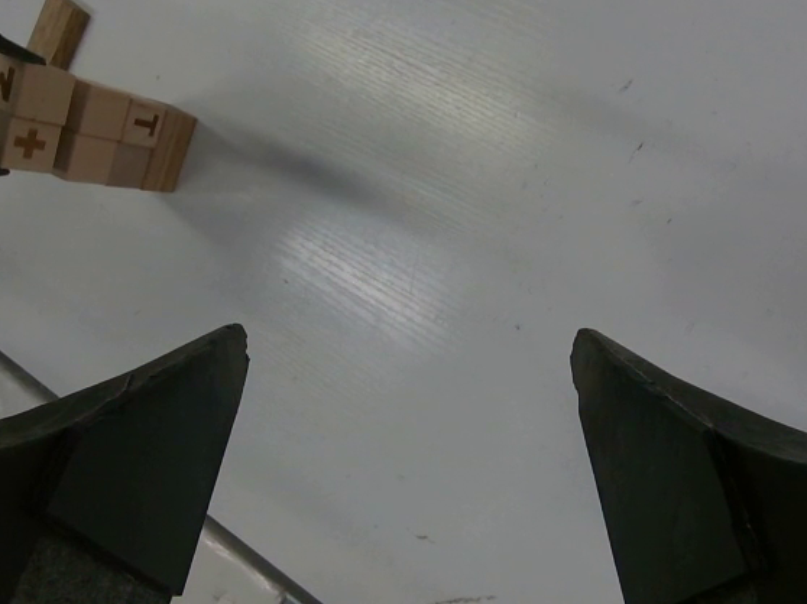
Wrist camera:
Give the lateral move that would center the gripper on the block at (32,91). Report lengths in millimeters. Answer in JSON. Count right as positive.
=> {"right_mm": -206}
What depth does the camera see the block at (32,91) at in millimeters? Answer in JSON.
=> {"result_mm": 298}
